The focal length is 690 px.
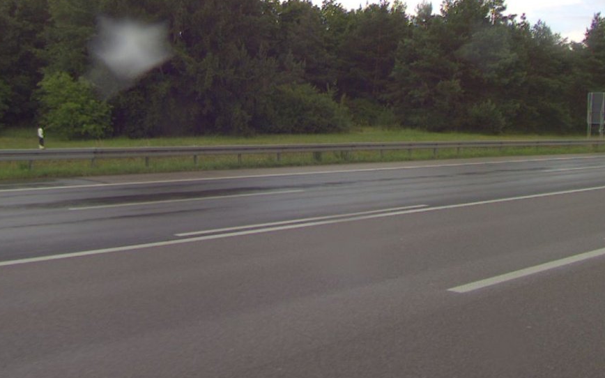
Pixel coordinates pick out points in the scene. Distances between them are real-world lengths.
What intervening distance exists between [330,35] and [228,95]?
32.2m

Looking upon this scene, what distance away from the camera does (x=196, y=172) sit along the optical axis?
20629 mm

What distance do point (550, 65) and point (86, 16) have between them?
4519cm

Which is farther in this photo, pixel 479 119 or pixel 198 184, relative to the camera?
pixel 479 119

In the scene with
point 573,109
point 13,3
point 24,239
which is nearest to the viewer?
point 24,239

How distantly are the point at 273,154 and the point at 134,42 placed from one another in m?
12.7

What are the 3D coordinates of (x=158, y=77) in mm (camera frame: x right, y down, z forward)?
(-7621, -5668, 35774)

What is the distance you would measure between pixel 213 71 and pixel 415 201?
23.0 m

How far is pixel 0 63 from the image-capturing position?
39.7 m

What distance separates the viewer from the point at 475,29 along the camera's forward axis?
56623mm

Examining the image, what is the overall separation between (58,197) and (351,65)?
2137 inches

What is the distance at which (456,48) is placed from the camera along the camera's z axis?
56473mm

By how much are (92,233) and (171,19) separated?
96.5ft

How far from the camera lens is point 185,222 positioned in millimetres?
10288

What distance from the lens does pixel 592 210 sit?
13099 mm

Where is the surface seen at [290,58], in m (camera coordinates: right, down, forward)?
(-0.81, -8.65, 47.52)

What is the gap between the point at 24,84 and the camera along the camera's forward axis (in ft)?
141

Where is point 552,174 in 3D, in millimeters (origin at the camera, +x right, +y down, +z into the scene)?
(7379, -486, 22035)

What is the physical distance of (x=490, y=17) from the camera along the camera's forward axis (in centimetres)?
5672

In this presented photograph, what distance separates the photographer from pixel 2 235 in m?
8.81

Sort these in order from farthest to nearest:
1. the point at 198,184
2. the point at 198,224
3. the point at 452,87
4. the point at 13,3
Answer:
the point at 452,87 > the point at 13,3 > the point at 198,184 > the point at 198,224

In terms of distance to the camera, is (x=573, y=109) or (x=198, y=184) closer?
(x=198, y=184)
